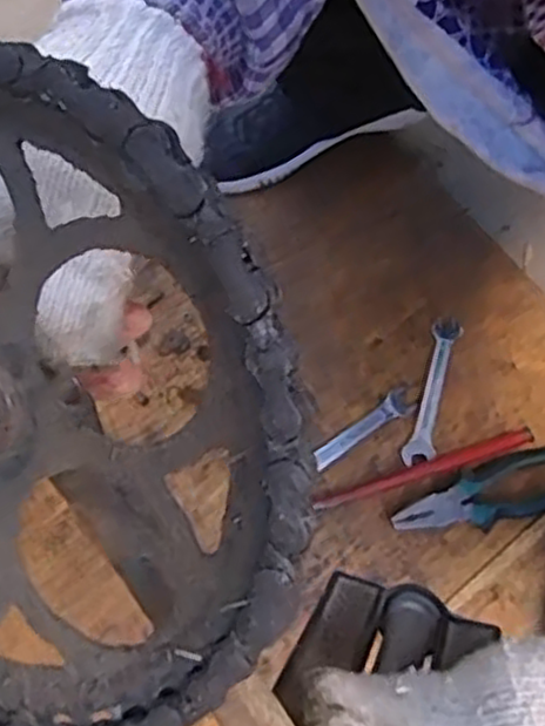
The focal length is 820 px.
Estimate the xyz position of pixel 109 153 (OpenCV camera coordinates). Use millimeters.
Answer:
(-35, -45, 170)

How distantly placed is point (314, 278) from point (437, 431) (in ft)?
0.60

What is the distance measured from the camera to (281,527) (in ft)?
0.59

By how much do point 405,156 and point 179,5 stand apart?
609mm

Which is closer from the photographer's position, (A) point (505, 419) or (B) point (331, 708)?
(B) point (331, 708)

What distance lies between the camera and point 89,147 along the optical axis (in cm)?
17.4

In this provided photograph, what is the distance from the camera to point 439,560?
2.525 ft

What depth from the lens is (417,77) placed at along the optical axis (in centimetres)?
40.8

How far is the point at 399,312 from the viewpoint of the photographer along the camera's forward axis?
0.81 meters

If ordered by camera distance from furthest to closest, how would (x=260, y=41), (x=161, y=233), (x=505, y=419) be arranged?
(x=505, y=419), (x=260, y=41), (x=161, y=233)

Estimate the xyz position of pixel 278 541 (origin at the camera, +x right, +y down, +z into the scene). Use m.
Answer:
(0.001, 0.037, 0.180)

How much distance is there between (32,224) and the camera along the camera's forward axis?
189 millimetres

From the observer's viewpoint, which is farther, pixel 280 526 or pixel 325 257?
pixel 325 257

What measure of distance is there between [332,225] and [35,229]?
2.098ft

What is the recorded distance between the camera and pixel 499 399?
2.603 feet

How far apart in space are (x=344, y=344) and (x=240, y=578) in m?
0.61

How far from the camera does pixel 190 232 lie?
0.548ft

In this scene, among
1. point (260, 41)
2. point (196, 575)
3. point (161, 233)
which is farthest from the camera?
point (260, 41)

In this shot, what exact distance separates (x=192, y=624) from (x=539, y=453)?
2.076 feet

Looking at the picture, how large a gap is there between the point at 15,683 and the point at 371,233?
2.116 ft

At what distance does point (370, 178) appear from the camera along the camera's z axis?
814 millimetres

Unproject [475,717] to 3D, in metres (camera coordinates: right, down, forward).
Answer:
(0.052, 0.091, 0.229)
